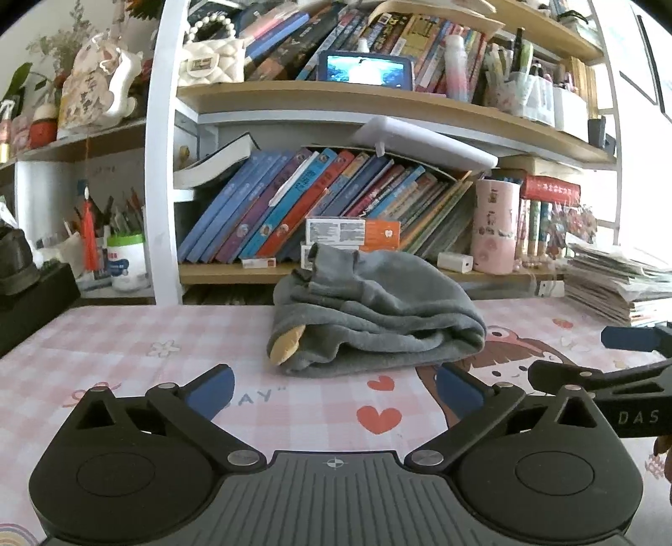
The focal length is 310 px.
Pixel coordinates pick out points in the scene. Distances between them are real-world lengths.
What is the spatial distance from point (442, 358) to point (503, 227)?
303 mm

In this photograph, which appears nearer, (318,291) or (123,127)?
(318,291)

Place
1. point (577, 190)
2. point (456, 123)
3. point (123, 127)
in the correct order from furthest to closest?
point (577, 190) > point (456, 123) > point (123, 127)

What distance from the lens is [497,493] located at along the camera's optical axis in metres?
0.044

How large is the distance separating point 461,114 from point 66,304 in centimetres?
74.2

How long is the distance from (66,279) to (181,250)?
0.755ft

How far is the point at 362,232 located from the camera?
463 mm

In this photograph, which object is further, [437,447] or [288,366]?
[288,366]

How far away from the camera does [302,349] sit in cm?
26.6

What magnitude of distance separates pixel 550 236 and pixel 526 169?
15.2 cm

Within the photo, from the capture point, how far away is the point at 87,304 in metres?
0.429

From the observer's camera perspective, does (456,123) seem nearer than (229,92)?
No

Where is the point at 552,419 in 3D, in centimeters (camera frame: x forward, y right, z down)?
(6.4, 5.7, 3.4)

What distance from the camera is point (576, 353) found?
0.980 feet

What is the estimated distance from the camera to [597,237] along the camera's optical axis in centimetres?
55.2

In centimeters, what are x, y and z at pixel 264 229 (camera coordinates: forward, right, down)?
(49.4, -11.6, -10.0)

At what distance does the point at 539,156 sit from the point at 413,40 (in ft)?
1.132

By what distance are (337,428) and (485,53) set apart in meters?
0.677

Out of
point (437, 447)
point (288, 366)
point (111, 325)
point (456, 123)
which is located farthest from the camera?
point (456, 123)

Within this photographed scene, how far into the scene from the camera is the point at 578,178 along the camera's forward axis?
0.548 metres

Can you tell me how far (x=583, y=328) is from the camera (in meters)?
0.364

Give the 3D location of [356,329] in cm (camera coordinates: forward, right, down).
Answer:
(27.8, 1.8, 3.4)

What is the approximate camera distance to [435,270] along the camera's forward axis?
35.9 centimetres
